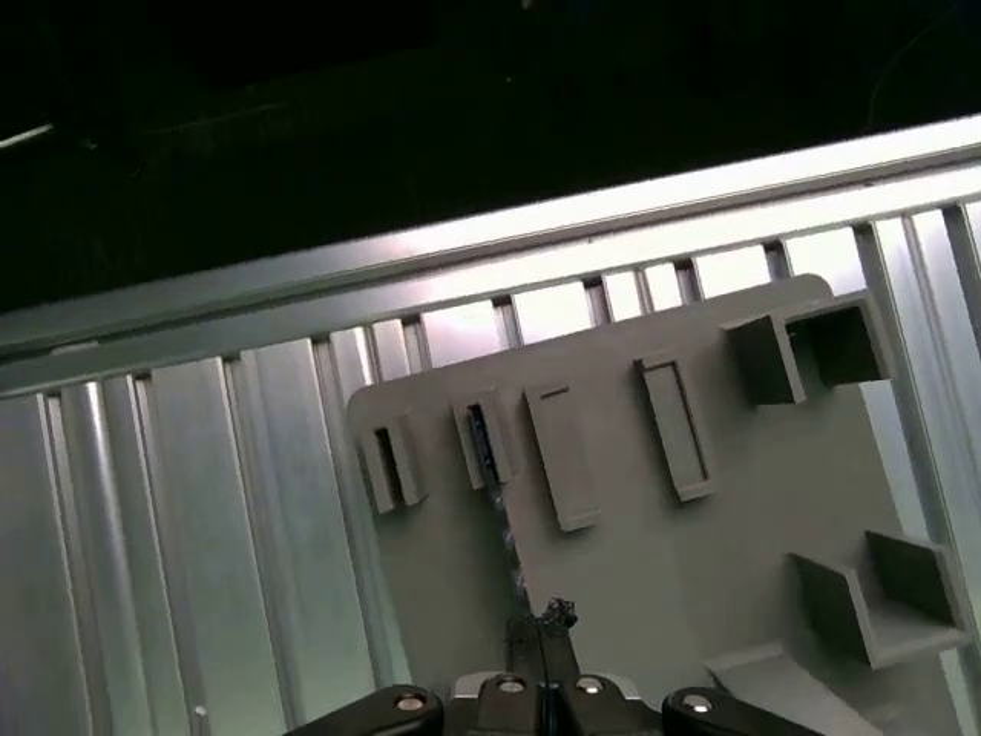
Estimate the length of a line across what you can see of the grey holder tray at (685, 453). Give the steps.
Actual span ≈ 20.5 cm
Opposite edges: (401, 624), (890, 501)
Apparent span = √((890 - 401)² + (624 - 501)²) = 504 px
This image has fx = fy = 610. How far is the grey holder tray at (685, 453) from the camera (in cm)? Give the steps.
Distance = focal length × actual span / apparent span = 610 × 20.5 / 504 = 24.8 cm
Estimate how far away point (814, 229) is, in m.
0.259
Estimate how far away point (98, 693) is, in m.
0.250
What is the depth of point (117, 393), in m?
0.256
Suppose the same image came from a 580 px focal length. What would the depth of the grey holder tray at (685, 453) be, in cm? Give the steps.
Distance = focal length × actual span / apparent span = 580 × 20.5 / 504 = 23.6 cm
